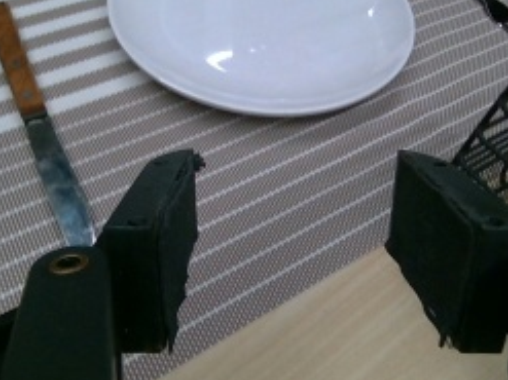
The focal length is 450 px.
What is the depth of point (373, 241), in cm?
22.4
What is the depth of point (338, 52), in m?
0.293
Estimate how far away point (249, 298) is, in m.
0.202
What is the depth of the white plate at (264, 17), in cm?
29.0
